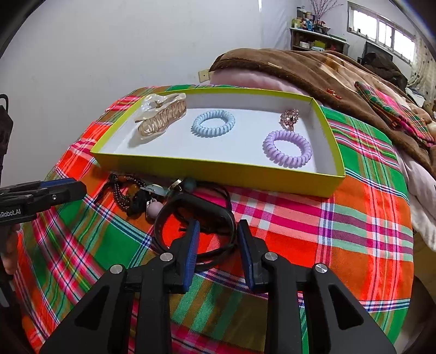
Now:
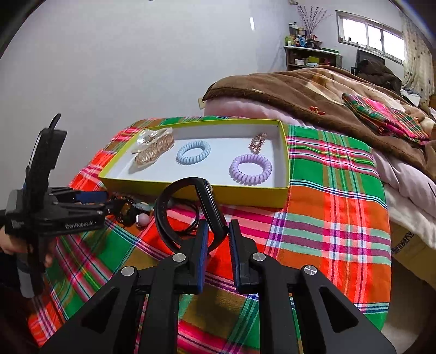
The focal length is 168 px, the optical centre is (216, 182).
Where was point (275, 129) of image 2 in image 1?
[307, 106]
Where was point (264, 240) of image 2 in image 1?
[315, 237]
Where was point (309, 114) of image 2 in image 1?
[328, 96]
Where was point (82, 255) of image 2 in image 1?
[74, 255]
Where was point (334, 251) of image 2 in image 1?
[376, 248]
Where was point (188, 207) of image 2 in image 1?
[216, 193]
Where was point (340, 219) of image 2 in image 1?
[378, 213]
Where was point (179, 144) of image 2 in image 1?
[193, 113]
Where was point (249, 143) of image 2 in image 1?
[280, 119]
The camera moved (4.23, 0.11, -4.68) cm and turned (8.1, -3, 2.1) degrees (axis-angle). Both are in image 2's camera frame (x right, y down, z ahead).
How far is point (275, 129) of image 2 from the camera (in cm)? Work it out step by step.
Match in image 1: (307, 106)
Lens distortion: too large to triangulate
Depth by eye ≈ 25.5 cm
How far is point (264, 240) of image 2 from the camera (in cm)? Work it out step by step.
Match in image 1: (315, 237)
Lens distortion: too large to triangulate
Depth by eye ≈ 15.0 cm
